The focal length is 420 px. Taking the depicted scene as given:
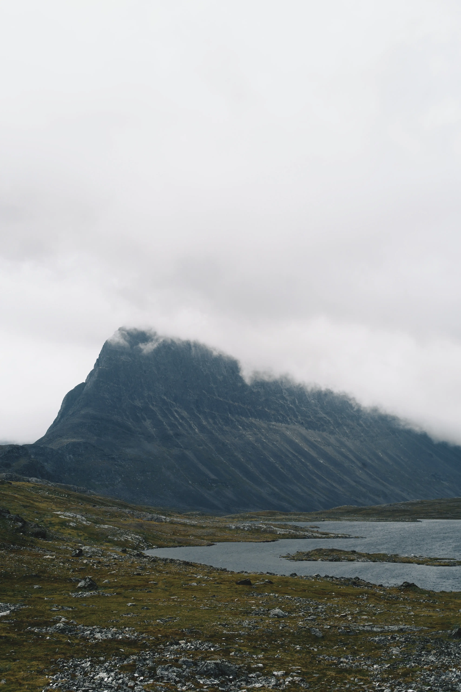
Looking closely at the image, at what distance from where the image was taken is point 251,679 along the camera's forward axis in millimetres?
24250

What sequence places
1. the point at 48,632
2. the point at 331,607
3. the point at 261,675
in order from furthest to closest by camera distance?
the point at 331,607
the point at 48,632
the point at 261,675

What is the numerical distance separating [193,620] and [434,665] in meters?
20.2

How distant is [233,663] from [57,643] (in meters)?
12.2

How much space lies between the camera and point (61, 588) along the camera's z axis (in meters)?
47.3

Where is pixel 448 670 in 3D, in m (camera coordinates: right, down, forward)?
(13.53, 20.11, 26.12)

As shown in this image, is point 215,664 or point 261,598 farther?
point 261,598

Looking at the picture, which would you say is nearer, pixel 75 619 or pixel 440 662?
pixel 440 662

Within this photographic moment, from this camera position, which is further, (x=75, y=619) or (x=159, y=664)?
(x=75, y=619)

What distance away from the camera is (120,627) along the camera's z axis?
33531 mm

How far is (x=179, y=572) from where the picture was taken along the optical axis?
72.3 meters

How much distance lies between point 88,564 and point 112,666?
46.4m

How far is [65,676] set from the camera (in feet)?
76.3

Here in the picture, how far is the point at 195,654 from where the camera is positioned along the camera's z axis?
2817cm

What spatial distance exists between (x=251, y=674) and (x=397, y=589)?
49814 millimetres

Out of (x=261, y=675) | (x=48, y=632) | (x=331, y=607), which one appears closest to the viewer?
(x=261, y=675)

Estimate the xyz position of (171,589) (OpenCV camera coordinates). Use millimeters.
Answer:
(-7612, 31538, 54531)

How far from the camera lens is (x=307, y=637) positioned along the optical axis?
3434 cm

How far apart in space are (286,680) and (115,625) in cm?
1602

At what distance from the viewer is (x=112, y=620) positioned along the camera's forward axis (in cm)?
3556

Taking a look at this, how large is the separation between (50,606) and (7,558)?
23.7 meters

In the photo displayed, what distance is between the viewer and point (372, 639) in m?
34.1

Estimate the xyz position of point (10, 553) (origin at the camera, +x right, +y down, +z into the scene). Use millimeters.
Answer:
(-31946, 30089, 61250)
